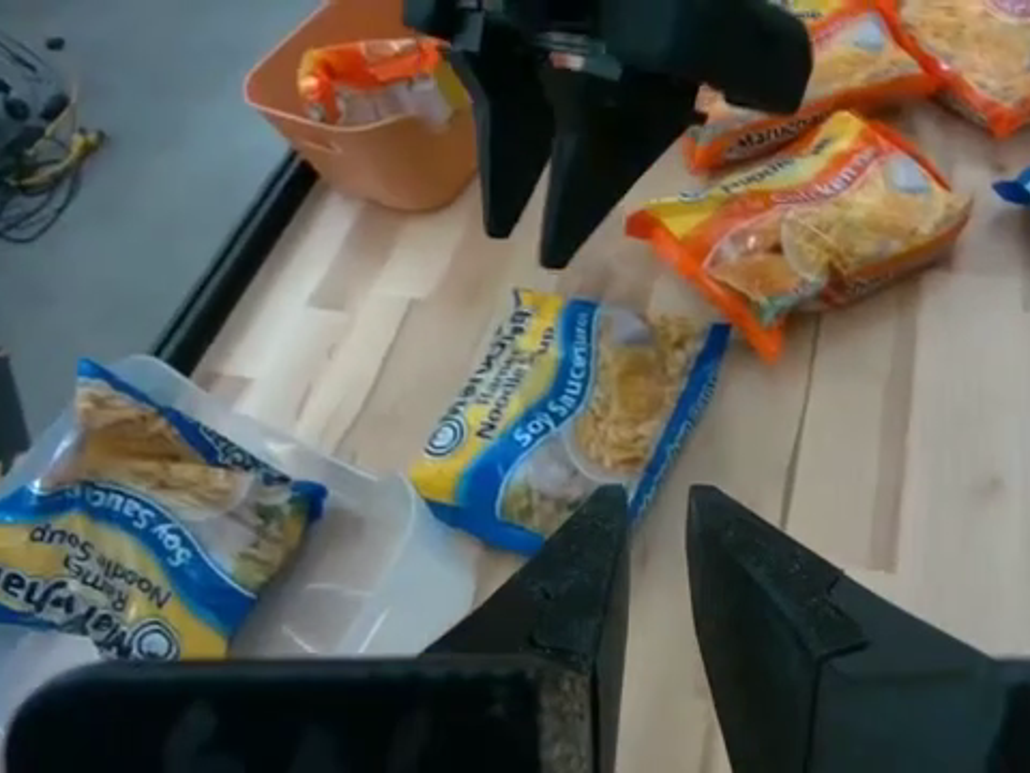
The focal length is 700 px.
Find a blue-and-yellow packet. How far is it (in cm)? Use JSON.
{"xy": [127, 555], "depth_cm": 29.0}
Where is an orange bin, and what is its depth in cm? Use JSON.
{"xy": [395, 162], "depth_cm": 41.2}
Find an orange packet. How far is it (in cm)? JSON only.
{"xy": [1020, 54], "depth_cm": 36.2}
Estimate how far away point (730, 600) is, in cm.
8.1
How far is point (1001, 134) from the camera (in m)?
0.360
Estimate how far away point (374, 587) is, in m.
0.315
